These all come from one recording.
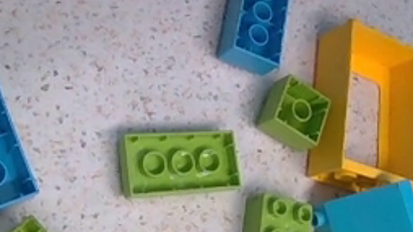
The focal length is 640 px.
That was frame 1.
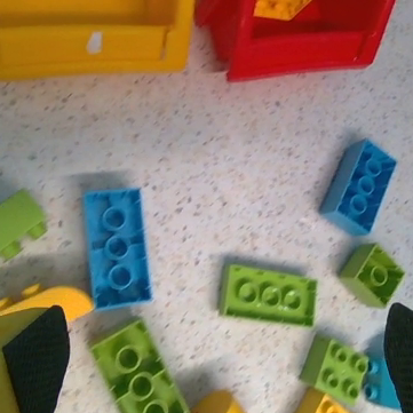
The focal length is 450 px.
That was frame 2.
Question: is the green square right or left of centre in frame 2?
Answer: Right

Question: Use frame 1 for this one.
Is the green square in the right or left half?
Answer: Right

